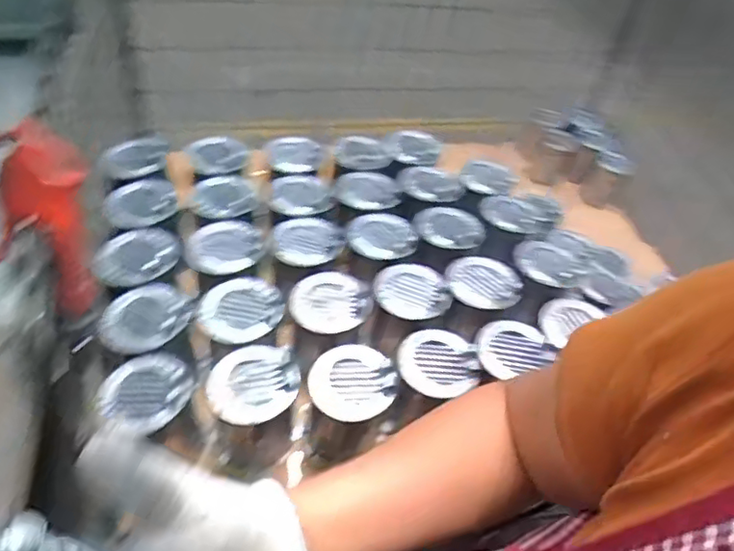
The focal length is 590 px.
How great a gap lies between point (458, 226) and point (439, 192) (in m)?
0.07

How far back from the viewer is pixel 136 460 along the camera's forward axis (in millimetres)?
250

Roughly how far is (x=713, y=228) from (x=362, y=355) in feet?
3.68

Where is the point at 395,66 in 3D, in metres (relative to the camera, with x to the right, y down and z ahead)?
(0.070, -0.516, 1.469)

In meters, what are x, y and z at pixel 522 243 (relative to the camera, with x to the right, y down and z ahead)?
(0.210, -0.043, 0.801)

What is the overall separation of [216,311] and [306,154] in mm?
307

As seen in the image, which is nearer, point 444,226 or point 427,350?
point 427,350

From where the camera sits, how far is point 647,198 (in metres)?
1.41

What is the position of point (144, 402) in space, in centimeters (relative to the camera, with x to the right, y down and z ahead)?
(-22.4, 12.7, 59.7)

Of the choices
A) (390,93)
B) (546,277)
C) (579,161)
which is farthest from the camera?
(390,93)

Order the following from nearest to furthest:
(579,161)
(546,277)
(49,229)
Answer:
1. (49,229)
2. (546,277)
3. (579,161)

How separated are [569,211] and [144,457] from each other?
128.9 centimetres

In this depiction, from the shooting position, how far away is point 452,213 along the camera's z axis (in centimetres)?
82.7

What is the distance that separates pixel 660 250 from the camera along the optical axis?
1.41 metres

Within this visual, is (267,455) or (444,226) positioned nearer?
(267,455)

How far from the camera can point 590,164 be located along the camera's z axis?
1400mm

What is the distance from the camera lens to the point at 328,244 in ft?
2.47

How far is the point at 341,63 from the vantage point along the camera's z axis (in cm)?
148.4

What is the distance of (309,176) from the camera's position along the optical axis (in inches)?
33.38

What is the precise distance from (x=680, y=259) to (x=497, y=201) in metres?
0.77

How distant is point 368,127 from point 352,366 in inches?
44.91

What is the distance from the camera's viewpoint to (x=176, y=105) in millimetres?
1387

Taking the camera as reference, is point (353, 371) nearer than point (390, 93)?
Yes
